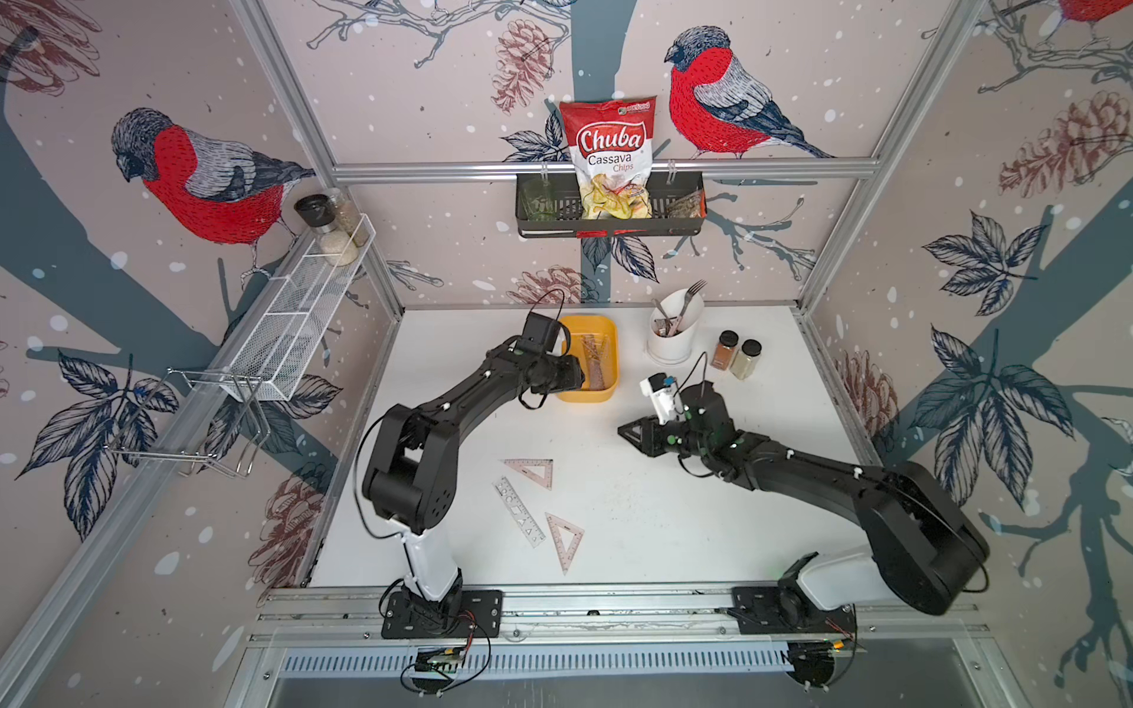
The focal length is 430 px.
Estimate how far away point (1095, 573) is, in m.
0.576
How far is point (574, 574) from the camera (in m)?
0.793
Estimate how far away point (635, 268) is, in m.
1.203
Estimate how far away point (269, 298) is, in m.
0.750
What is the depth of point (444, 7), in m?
0.755
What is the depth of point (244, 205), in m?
0.738
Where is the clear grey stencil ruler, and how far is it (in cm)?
(595, 527), 84.6 cm
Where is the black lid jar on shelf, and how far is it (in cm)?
(318, 210), 78.8 cm
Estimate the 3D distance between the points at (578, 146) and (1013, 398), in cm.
84.9
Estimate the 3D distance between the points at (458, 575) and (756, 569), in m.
0.535
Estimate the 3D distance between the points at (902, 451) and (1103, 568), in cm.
35.3
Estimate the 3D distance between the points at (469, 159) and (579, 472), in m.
0.719
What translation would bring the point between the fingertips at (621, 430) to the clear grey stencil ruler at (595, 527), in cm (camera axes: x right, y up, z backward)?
-5.2, -19.0, 0.6
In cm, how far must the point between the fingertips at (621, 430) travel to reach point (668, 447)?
12.0
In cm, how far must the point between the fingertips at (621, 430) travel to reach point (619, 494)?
14.3
